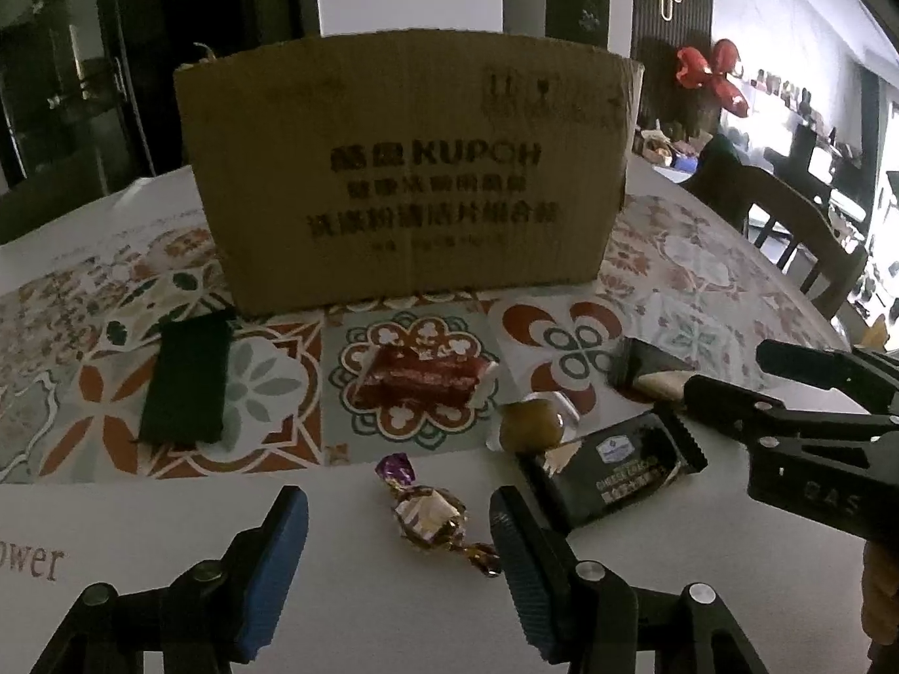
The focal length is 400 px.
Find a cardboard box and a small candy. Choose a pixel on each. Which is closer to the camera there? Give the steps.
Cardboard box: at (415, 160), depth ≈ 16.5 cm
Small candy: at (430, 515), depth ≈ 12.9 cm
Compare the depths: 12.9 < 16.5
Closer: small candy
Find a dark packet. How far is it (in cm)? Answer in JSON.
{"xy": [619, 465], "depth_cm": 14.1}
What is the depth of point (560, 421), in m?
0.16
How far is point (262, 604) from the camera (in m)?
0.07
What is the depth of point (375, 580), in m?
0.13
